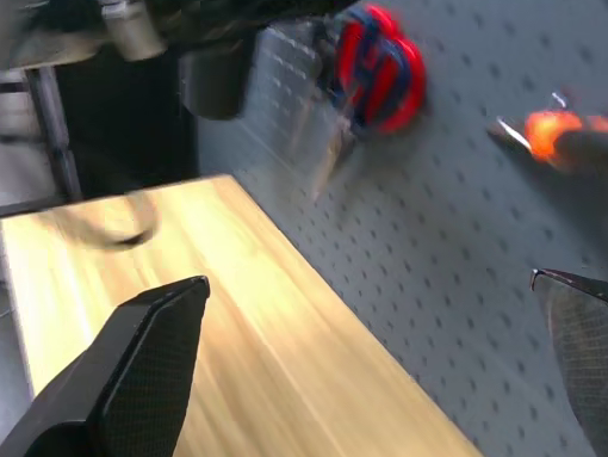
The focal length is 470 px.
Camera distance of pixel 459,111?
Approx. 293 mm
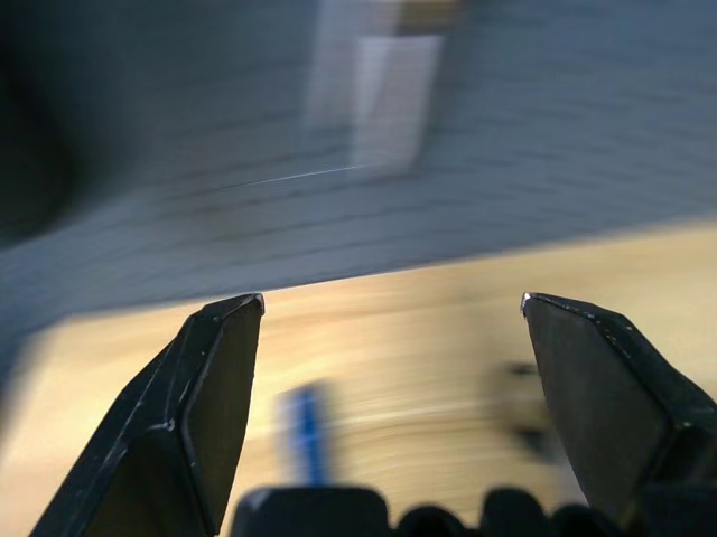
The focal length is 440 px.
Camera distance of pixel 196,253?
Approx. 258 mm
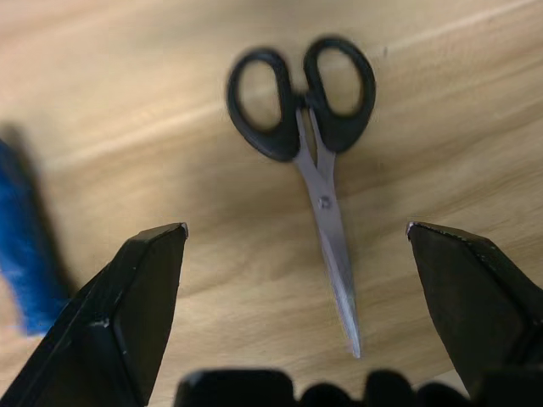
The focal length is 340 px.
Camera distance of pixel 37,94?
Approx. 157 mm
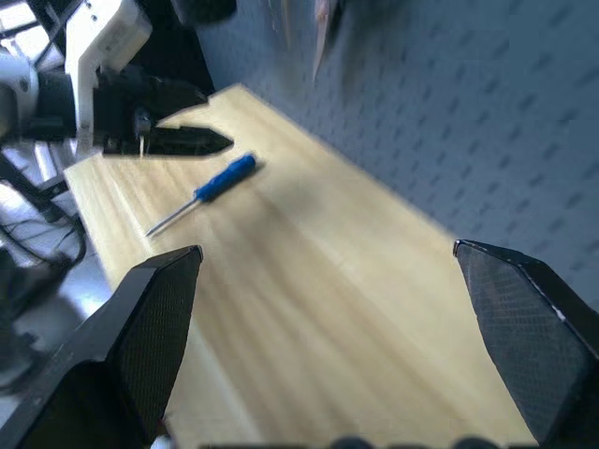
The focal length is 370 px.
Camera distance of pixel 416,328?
Approx. 298 mm
